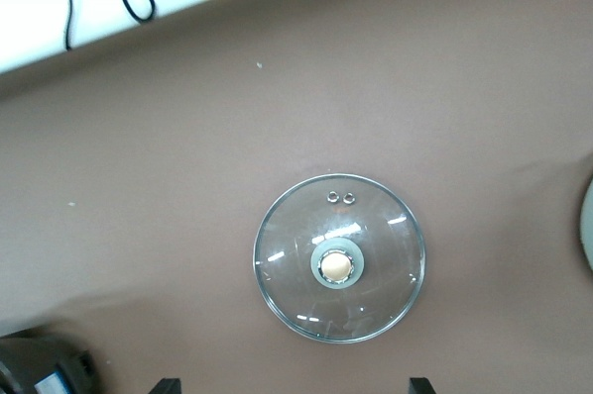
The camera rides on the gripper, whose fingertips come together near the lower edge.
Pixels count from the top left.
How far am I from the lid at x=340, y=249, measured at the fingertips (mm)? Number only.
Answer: 349
